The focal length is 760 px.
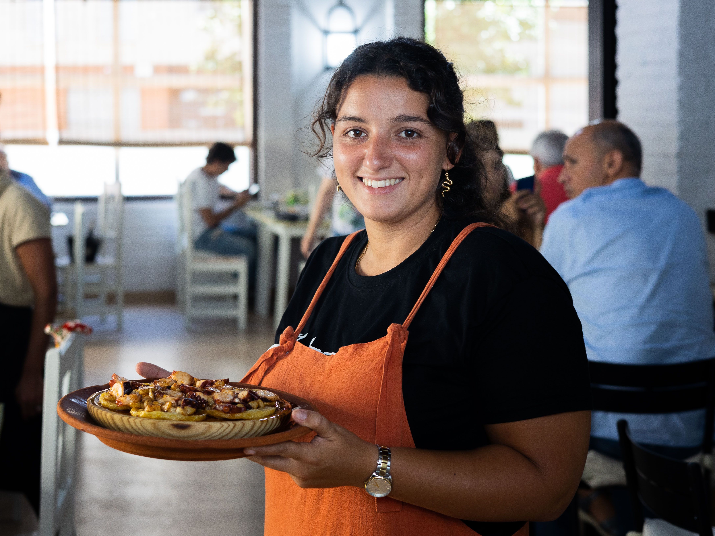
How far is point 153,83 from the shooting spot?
308 inches

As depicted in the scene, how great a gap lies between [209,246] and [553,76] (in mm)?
4293

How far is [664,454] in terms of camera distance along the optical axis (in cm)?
232

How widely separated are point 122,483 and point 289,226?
2.92 metres

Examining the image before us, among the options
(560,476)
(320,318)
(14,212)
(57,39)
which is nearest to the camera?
(560,476)

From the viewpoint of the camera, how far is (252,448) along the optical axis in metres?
0.87

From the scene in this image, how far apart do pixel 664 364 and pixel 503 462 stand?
1.36 meters

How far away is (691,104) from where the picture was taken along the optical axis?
352cm

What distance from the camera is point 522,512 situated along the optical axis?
0.98 m

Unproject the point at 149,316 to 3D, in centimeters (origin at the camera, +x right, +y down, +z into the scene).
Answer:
(-192, 45, 708)

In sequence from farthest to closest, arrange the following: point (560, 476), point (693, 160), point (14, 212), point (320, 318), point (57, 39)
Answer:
point (57, 39) > point (693, 160) > point (14, 212) > point (320, 318) > point (560, 476)

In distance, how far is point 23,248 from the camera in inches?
99.5

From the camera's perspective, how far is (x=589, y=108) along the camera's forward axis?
4.31 metres

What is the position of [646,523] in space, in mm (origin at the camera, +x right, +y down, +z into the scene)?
(705, 624, 1843)

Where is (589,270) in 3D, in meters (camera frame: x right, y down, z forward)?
(0.74, 0.01, 2.42)

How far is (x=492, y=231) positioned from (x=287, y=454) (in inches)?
17.1

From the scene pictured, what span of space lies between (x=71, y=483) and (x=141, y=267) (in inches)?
226

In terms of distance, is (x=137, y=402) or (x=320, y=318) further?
(x=320, y=318)

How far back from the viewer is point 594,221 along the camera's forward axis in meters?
2.43

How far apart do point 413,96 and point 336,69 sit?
19 centimetres

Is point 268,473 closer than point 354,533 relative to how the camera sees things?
No

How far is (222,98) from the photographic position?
7968 millimetres
